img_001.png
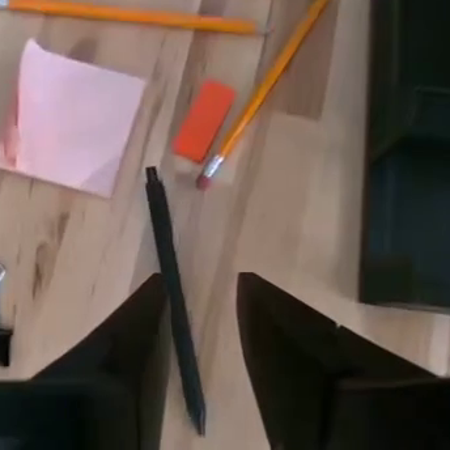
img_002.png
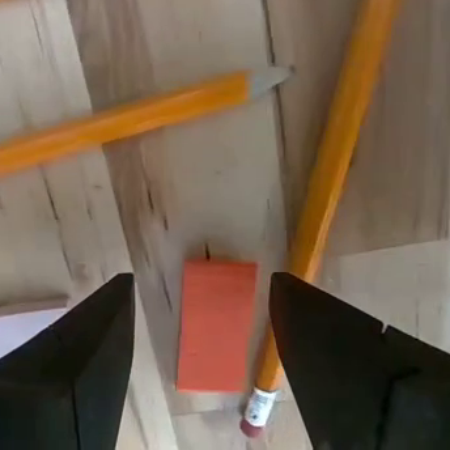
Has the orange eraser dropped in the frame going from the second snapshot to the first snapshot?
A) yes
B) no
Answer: B
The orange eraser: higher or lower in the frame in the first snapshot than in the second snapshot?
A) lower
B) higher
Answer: B
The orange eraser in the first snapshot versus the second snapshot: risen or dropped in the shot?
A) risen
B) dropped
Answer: A
